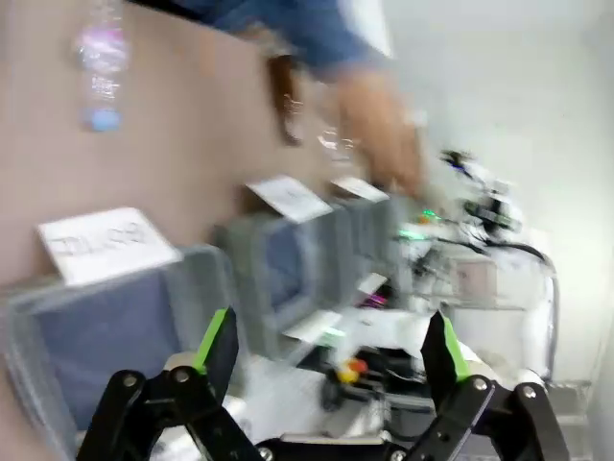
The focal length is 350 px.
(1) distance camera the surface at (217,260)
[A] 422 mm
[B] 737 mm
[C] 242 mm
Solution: A
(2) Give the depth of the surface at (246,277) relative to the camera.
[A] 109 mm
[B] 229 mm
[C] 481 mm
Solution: C
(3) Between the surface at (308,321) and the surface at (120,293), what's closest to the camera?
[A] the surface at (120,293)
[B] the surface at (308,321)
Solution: A
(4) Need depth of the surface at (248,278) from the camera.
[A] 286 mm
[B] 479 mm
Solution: B
